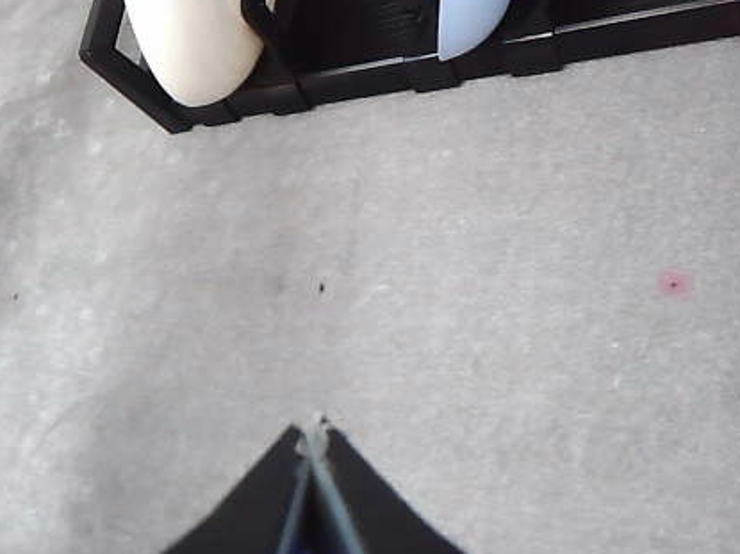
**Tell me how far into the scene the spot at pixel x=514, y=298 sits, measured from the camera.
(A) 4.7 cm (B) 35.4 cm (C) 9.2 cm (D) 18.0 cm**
B

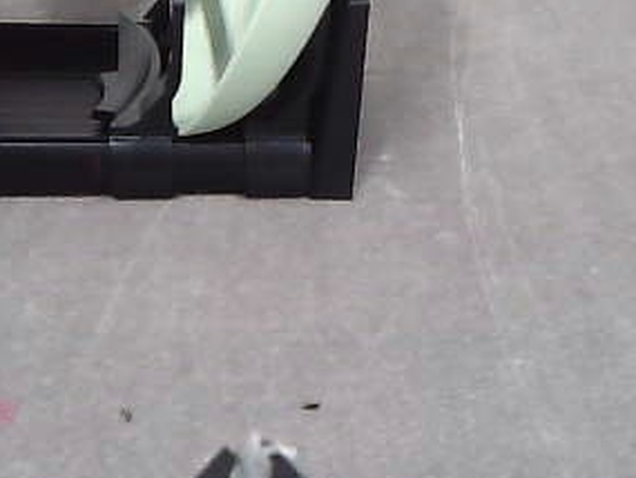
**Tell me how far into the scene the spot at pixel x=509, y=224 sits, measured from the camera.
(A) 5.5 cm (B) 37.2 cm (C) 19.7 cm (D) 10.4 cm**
B

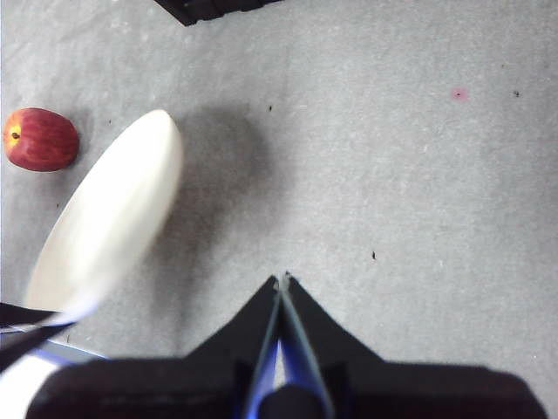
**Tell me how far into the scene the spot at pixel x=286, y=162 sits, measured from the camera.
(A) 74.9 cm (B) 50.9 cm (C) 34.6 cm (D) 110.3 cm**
C

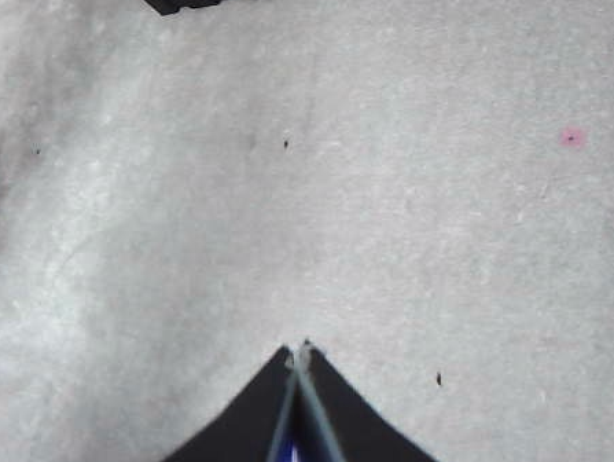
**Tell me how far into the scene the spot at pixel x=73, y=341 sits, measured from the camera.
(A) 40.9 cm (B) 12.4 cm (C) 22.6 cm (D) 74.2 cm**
A

